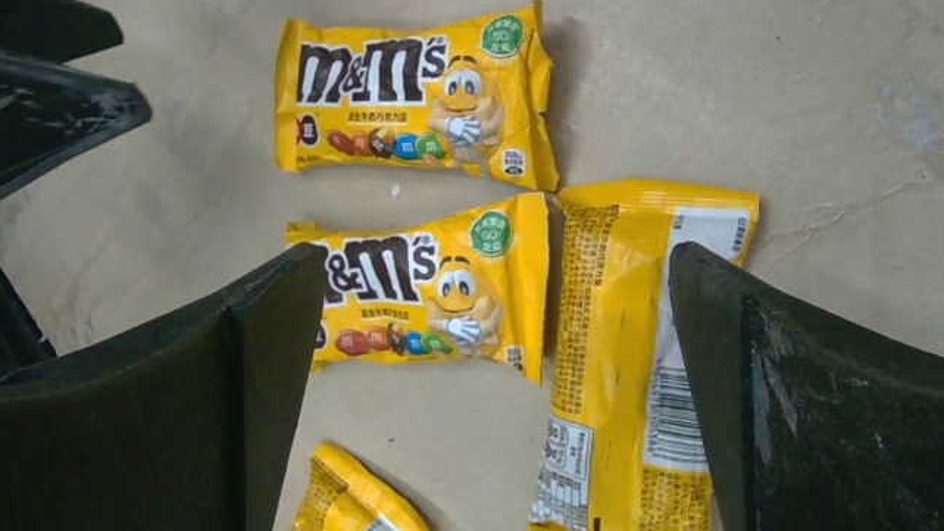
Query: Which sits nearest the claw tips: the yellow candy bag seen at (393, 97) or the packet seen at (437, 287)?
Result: The packet.
